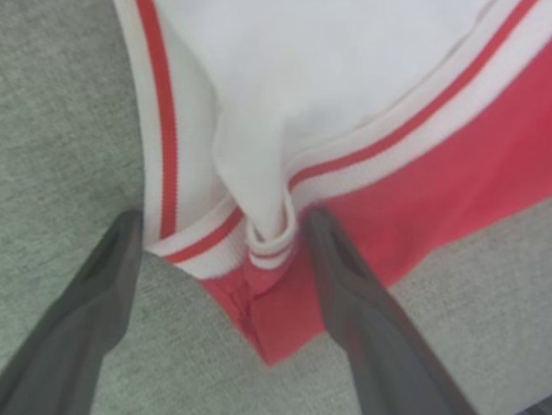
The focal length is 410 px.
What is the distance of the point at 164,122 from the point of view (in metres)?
0.091

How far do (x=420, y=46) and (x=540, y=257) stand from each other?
85 mm

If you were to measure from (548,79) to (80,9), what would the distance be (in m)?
0.114

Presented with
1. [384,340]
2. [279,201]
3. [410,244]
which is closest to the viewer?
[384,340]

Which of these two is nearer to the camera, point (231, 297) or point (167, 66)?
point (167, 66)

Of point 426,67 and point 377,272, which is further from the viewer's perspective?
point 377,272

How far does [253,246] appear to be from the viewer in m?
0.101

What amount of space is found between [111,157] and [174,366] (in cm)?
6.3

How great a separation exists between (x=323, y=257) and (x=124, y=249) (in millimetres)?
43

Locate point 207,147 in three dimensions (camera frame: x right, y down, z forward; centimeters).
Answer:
(-1.6, -1.4, 9.4)

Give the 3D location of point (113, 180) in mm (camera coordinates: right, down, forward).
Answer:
(-38, -6, 95)

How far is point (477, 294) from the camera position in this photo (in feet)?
0.447

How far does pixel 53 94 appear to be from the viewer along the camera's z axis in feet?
0.281

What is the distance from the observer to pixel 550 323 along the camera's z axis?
15.2 centimetres

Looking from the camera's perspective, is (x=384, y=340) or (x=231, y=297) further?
(x=231, y=297)

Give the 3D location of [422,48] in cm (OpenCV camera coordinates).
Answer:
(3.4, -3.7, 9.6)

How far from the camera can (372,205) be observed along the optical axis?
4.31 inches

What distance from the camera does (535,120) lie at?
0.111 m

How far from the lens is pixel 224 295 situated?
0.109 metres

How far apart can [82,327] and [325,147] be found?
0.065 m

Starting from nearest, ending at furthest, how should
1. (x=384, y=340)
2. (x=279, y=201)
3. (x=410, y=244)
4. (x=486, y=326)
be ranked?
(x=384, y=340), (x=279, y=201), (x=410, y=244), (x=486, y=326)

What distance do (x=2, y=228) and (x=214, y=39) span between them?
6.7 cm

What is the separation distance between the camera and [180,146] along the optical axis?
0.093 m
